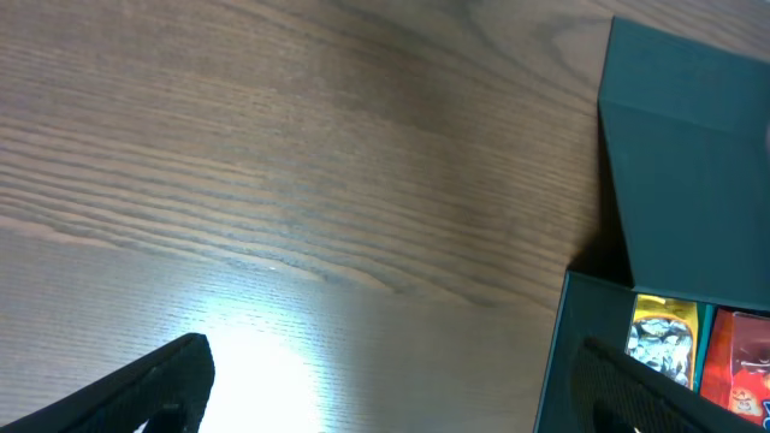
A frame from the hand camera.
### To put the lid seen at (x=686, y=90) dead centre, is aiming the camera a bit more to the left the correct fix? Format: JSON
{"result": "no"}

### Would the lid sit on the left once the photo is rotated through 180 degrees? Format: JSON
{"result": "yes"}

